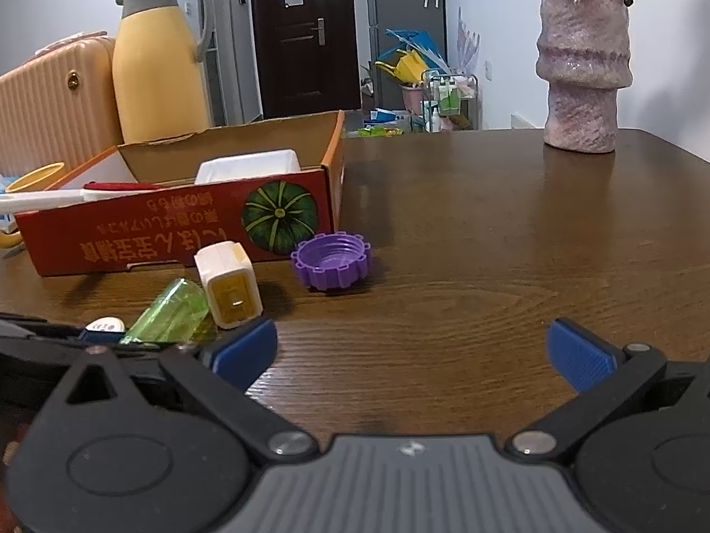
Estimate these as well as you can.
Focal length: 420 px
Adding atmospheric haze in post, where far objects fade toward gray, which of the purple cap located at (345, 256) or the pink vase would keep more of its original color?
The purple cap
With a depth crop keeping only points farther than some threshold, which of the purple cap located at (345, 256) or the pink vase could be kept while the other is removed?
The pink vase
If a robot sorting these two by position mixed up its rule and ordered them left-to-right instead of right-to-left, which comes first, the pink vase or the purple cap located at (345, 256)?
The purple cap
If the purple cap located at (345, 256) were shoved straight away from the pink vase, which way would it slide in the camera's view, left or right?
Left
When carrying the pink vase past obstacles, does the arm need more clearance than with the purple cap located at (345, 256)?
Yes
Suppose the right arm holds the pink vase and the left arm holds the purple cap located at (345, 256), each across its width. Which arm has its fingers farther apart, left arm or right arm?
Right arm
